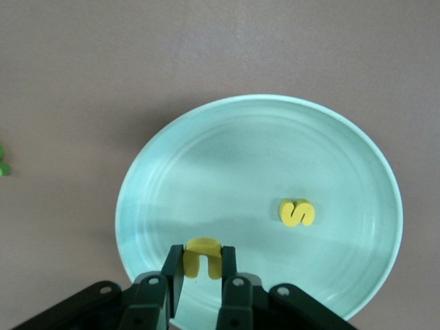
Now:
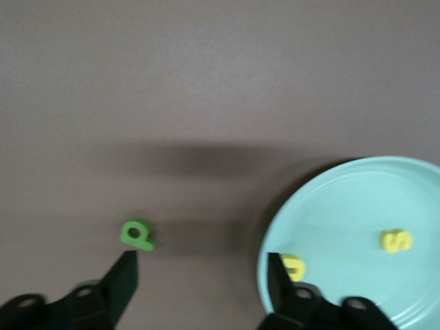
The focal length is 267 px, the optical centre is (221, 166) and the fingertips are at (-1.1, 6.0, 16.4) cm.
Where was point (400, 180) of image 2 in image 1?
[315, 138]
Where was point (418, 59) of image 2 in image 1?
out of view
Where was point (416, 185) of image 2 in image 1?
[332, 147]
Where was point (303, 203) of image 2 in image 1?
[189, 147]
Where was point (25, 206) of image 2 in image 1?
out of view
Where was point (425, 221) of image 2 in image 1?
[337, 195]
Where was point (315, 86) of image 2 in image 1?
out of view
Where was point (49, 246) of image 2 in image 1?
out of view
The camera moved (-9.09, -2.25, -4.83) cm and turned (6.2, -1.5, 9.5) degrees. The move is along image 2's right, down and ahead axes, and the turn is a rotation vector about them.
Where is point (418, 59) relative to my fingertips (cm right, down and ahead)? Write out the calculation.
Same point in image 1: out of view, so can't triangulate
Estimated depth ≈ 22.1 cm
Right of the camera ≈ 16.5 cm
Down from the camera ≈ -8.9 cm
From the fingertips = (right, down, depth) - fingertips = (16.5, -8.9, 22.1) - (-1.1, 6.0, 16.4) = (17.6, -14.9, 5.7) cm
Between the fingers? no
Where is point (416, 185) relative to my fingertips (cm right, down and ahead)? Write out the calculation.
Same point in image 1: (332, 147)
Lens distortion: small
Corrected for the turn = (332, 147) rotated by (-6.2, 1.5, -9.5) degrees = (337, 157)
Shift in x = 337 - 416 = -79 px
Pixels from centre = 337 - 221 = 116 px
Depth = (focal length * move right - pixels from centre * move ahead) / shift = (267 * (-9.09) - 116 * (-4.83)) / (-79) = (-2427.03 - (-560.28)) / (-79) = -1866.75 / (-79) = 23.6 cm
Right of the camera ≈ 17.4 cm
Down from the camera ≈ 1.7 cm
From the fingertips = (right, down, depth) - fingertips = (17.4, 1.7, 23.6) - (-1.1, 6.0, 16.4) = (18.5, -4.3, 7.2) cm
Between the fingers? no
